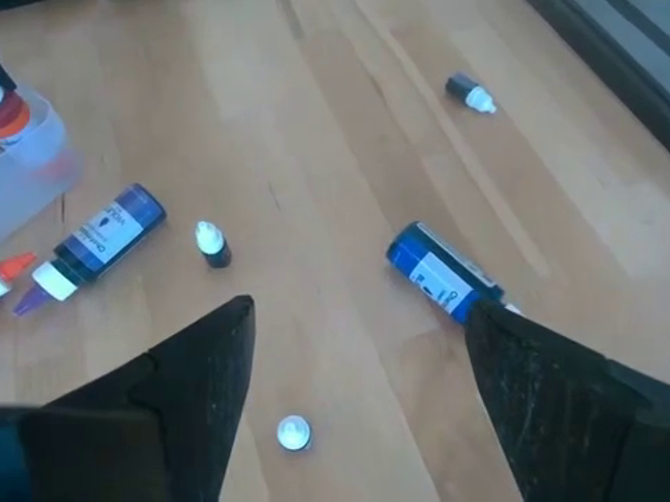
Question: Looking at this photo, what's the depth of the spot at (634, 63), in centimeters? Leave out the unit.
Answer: 40

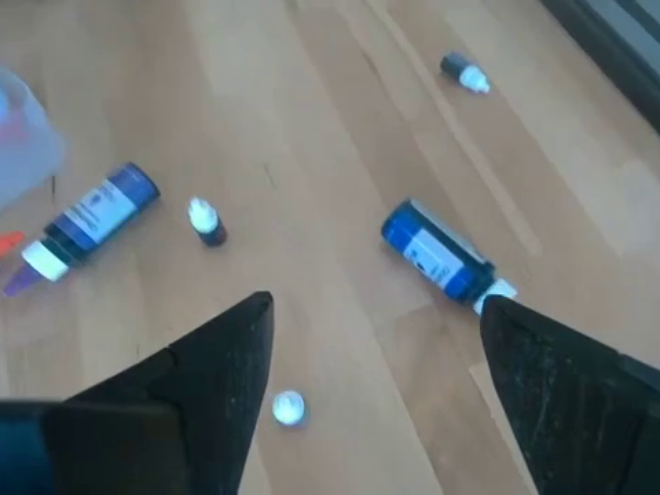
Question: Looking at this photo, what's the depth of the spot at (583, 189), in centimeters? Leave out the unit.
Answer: 35

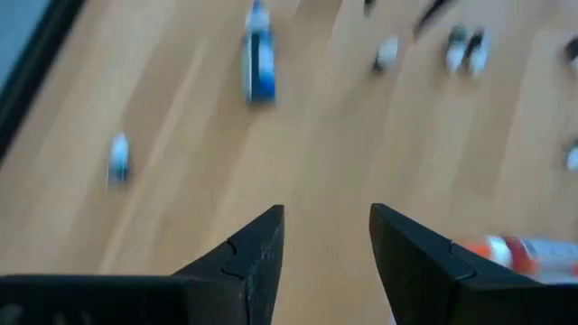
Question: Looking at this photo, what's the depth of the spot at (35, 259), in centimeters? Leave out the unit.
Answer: 30

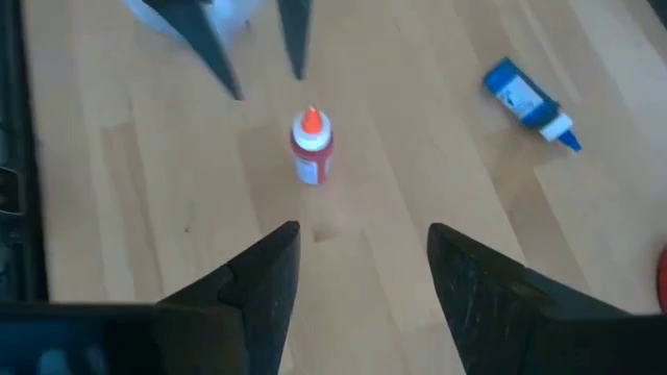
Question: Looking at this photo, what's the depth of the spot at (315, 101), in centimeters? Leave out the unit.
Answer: 36

